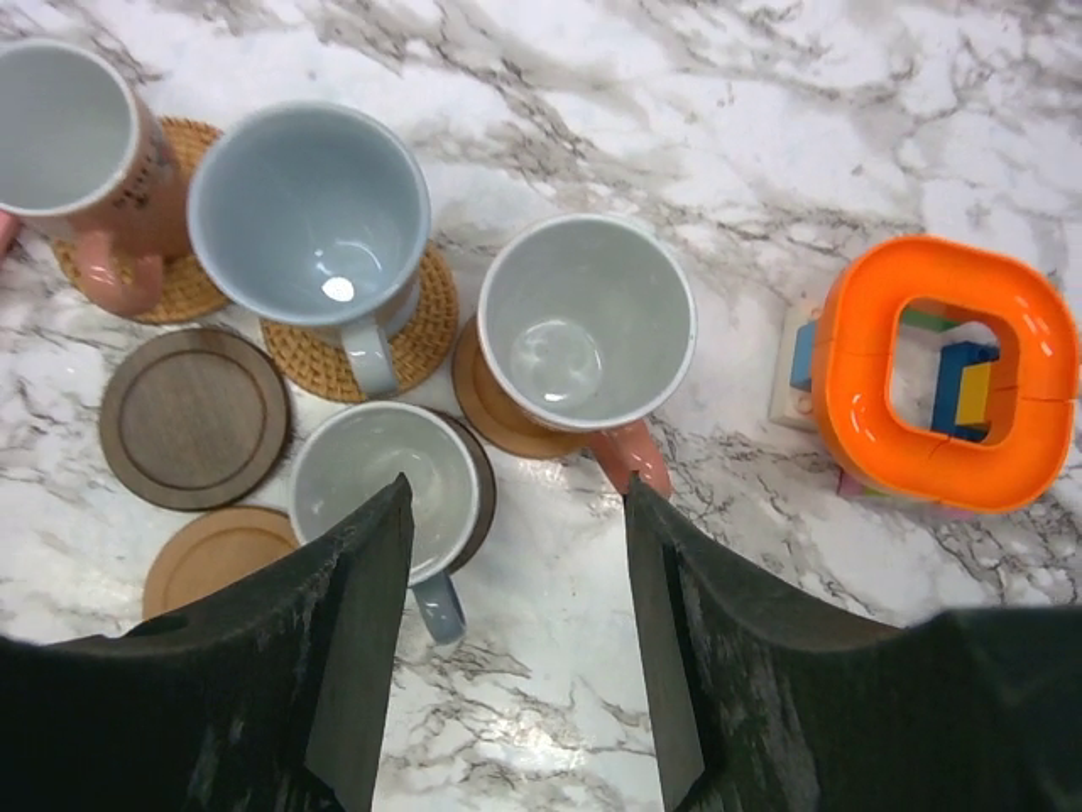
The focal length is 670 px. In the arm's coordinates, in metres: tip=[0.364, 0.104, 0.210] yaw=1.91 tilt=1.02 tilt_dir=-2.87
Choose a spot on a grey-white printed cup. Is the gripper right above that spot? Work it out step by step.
Grey-white printed cup: at (369, 444)
Going straight down, the gripper lands at: (492, 505)
Gap right in the image ≈ -0.050 m
Gap up in the image ≈ 0.024 m
Image right, in the arm's axes = (cos(yaw), sin(yaw)) = (cos(1.91), sin(1.91)) = (-0.333, 0.943)
Image up, in the arm's axes = (-sin(yaw), cos(yaw)) = (-0.943, -0.333)
Move = gap right · image right + gap up · image up = -0.050 · (-0.333, 0.943) + 0.024 · (-0.943, -0.333) = (-0.006, -0.055) m
Goal = tip + move = (0.364, 0.104) + (-0.006, -0.055) = (0.358, 0.049) m
Length of the move = √((-0.006)² + (-0.055)²) = 0.055 m
Lined up (within 0.02 m)? 0.055 ≥ 0.02, so no
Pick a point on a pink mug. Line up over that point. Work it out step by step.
Pink mug: at (61, 156)
Going straight down, the gripper lands at: (492, 505)
Gap right in the image ≈ -0.190 m
Gap up in the image ≈ 0.153 m
Image right, in the arm's axes = (cos(yaw), sin(yaw)) = (cos(1.91), sin(1.91)) = (-0.333, 0.943)
Image up, in the arm's axes = (-sin(yaw), cos(yaw)) = (-0.943, -0.333)
Move = gap right · image right + gap up · image up = -0.190 · (-0.333, 0.943) + 0.153 · (-0.943, -0.333) = (-0.081, -0.230) m
Goal = tip + move = (0.364, 0.104) + (-0.081, -0.230) = (0.283, -0.126) m
Length of the move = √((-0.081)² + (-0.230)²) = 0.244 m
Already lined up (within 0.02 m)? 0.244 ≥ 0.02, so no
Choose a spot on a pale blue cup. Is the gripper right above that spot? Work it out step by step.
Pale blue cup: at (310, 212)
Going straight down, the gripper lands at: (492, 505)
Gap right in the image ≈ -0.081 m
Gap up in the image ≈ 0.127 m
Image right, in the arm's axes = (cos(yaw), sin(yaw)) = (cos(1.91), sin(1.91)) = (-0.333, 0.943)
Image up, in the arm's axes = (-sin(yaw), cos(yaw)) = (-0.943, -0.333)
Move = gap right · image right + gap up · image up = -0.081 · (-0.333, 0.943) + 0.127 · (-0.943, -0.333) = (-0.093, -0.119) m
Goal = tip + move = (0.364, 0.104) + (-0.093, -0.119) = (0.271, -0.015) m
Length of the move = √((-0.093)² + (-0.119)²) = 0.151 m
Lined up (within 0.02 m)? 0.151 ≥ 0.02, so no
